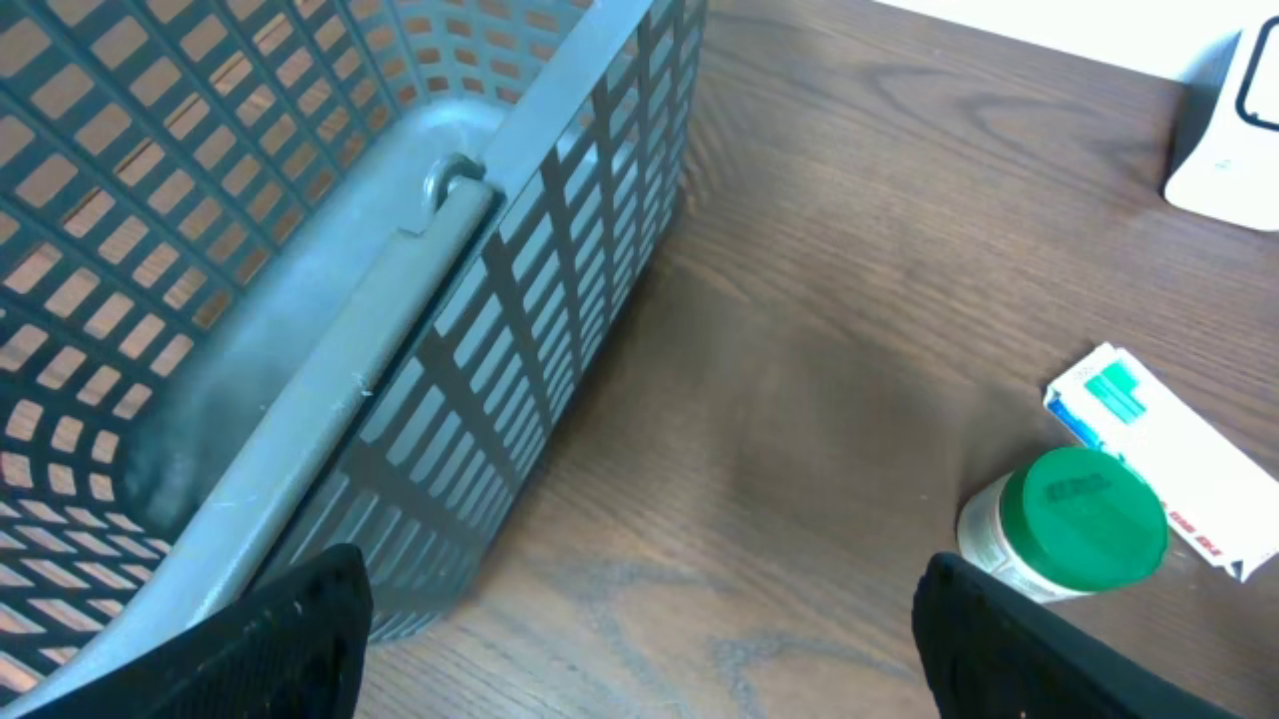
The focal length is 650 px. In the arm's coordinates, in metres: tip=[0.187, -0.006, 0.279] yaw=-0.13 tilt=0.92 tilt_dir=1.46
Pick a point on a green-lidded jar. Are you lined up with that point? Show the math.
Green-lidded jar: pixel (1064, 528)
Spot straight below the gripper: (647, 656)
Offset right in the picture ~ 0.193 m
Offset up in the picture ~ 0.053 m
Picture right, in the arm's axes = (cos(yaw), sin(yaw)) = (cos(-0.13), sin(-0.13)) = (0.992, -0.130)
Picture up, in the arm's axes = (-sin(yaw), cos(yaw)) = (0.130, 0.992)
Move = offset right * picture right + offset up * picture up = 0.193 * (0.992, -0.130) + 0.053 * (0.130, 0.992) = (0.198, 0.027) m
Target = tip + move = (0.187, -0.006) + (0.198, 0.027) = (0.385, 0.021) m
Distance to move = sqrt(0.198**2 + 0.027**2) = 0.200 m
Lined up (within 0.02 m)? 0.200 >= 0.02, so no
